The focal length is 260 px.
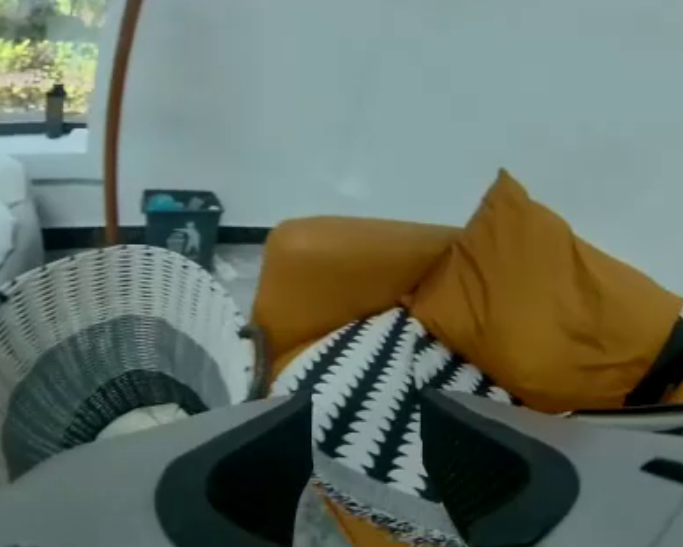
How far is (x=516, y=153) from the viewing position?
25.09 inches

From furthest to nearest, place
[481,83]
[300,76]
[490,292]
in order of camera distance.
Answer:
[300,76], [481,83], [490,292]

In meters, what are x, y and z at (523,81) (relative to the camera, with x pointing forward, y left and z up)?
(0.569, -0.527, 0.561)

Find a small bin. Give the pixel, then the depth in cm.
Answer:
(178, 226), 79.7 cm

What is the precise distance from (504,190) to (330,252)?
0.384 m

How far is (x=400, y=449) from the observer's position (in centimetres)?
28.8

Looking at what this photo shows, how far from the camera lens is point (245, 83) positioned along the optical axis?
0.779m

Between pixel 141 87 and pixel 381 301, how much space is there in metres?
1.002

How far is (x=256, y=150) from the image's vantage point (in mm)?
945

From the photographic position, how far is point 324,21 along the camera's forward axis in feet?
2.364

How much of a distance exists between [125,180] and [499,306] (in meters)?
1.200

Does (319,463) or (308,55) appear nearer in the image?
(319,463)

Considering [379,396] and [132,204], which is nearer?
[379,396]

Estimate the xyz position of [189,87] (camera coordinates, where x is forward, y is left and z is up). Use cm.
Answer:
(71.5, 52.0, 61.8)

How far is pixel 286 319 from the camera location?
373mm

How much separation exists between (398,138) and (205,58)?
29.79 inches

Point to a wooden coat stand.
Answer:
(124, 37)

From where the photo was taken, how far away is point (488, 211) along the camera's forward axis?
473 millimetres

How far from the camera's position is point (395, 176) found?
1008 mm

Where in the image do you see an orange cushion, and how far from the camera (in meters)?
(546,298), 0.383 meters
